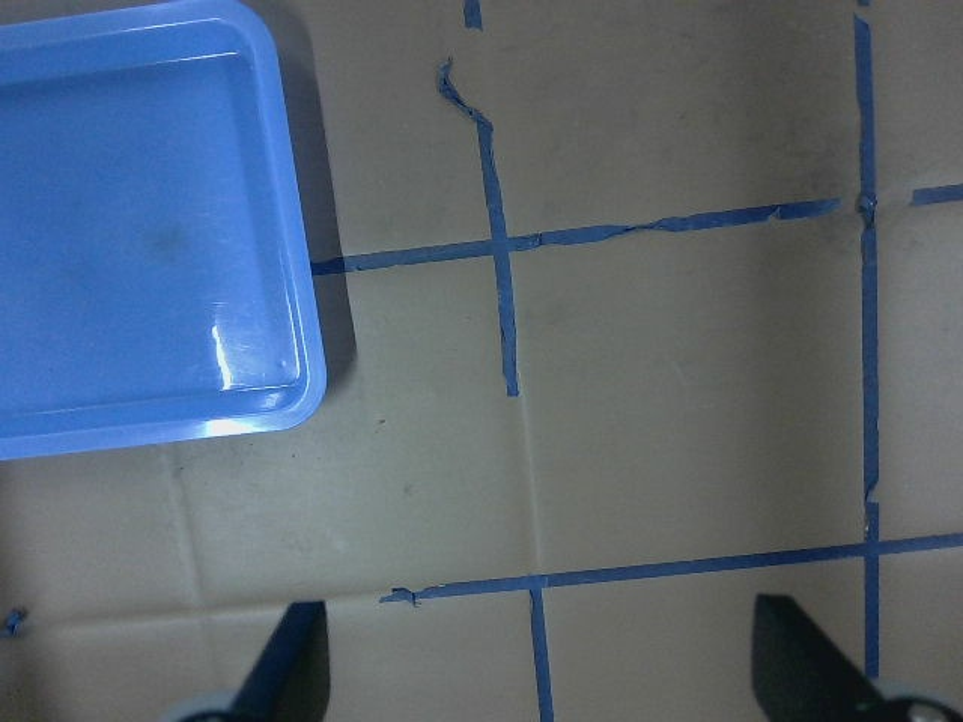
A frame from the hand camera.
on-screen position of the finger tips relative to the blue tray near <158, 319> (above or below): Below
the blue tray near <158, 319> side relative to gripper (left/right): Left
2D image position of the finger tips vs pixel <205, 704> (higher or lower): Higher
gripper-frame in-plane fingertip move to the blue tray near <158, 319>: 23 centimetres to the left; 6 centimetres up
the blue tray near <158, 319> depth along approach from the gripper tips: 32 centimetres
